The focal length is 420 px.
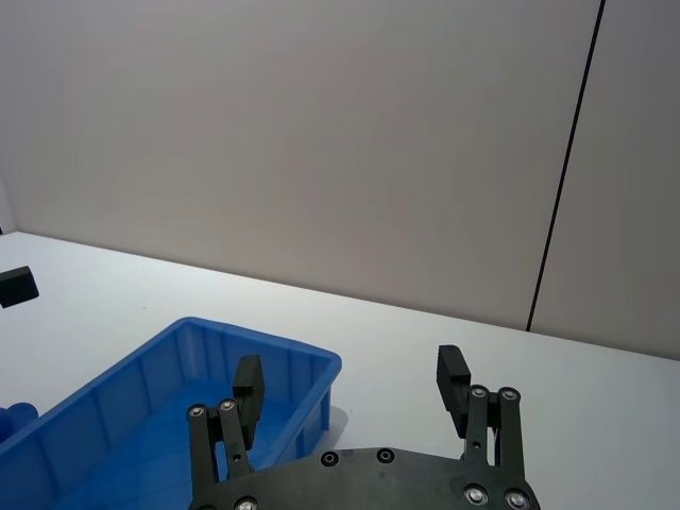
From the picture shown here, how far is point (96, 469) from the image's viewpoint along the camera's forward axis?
1.106 ft

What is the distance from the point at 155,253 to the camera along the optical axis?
0.74 m

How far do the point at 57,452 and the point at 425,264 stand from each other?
1.454 feet

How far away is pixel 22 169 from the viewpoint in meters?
0.78

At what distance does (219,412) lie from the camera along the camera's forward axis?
0.14m

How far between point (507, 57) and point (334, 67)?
0.666ft

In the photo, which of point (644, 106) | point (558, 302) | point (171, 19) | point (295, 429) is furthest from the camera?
point (171, 19)

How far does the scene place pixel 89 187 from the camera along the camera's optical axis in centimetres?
73.9

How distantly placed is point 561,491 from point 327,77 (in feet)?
1.64

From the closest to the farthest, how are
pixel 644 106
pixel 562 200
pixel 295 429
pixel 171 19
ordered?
pixel 295 429 → pixel 644 106 → pixel 562 200 → pixel 171 19

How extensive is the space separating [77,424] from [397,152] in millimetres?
437

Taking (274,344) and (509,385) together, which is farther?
(509,385)

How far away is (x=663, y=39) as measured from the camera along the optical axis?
1.315 ft

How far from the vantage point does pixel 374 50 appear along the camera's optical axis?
0.50 metres

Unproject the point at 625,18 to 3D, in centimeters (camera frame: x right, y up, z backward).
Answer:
(28.0, 23.2, -40.5)

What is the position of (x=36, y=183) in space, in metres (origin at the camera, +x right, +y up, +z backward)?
(-0.569, 0.137, -0.783)

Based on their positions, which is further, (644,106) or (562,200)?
(562,200)

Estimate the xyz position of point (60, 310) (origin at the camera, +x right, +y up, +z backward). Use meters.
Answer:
(-0.382, -0.076, -0.570)

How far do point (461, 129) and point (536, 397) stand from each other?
0.31 m

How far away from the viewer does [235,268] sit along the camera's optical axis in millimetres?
692

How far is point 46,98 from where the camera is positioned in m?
0.70

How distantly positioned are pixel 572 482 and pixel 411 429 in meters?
0.14
